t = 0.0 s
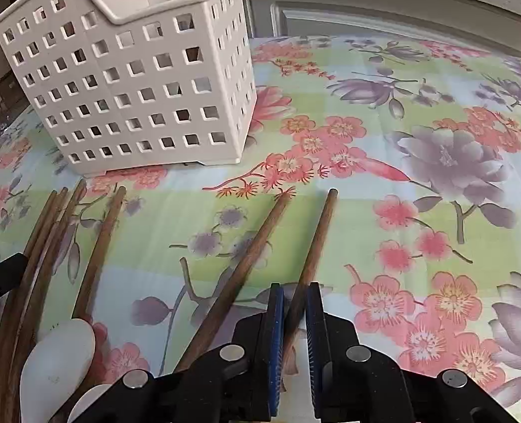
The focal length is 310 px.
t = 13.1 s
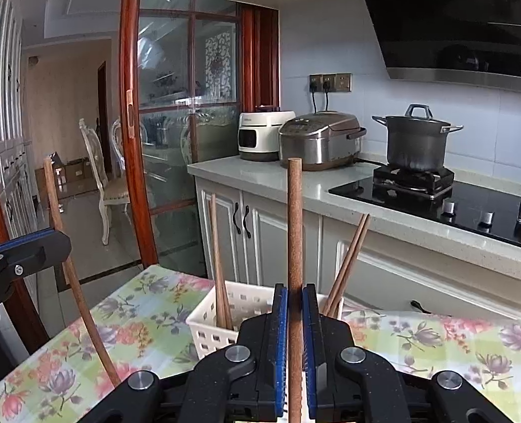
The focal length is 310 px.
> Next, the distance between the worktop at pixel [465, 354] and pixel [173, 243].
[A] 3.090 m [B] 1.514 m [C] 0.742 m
B
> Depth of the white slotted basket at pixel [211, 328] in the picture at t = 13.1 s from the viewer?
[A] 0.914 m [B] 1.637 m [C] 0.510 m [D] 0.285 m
D
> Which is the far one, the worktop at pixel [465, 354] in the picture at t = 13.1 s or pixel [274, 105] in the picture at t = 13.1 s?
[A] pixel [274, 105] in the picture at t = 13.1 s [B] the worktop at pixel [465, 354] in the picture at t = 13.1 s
A
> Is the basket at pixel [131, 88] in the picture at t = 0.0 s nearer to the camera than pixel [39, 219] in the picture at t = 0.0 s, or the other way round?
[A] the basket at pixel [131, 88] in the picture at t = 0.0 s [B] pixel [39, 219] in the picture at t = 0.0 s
A
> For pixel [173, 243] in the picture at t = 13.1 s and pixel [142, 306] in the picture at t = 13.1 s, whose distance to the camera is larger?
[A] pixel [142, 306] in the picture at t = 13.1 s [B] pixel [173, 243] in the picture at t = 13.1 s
B
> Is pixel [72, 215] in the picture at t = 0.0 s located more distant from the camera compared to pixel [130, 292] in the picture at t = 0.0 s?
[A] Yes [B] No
A
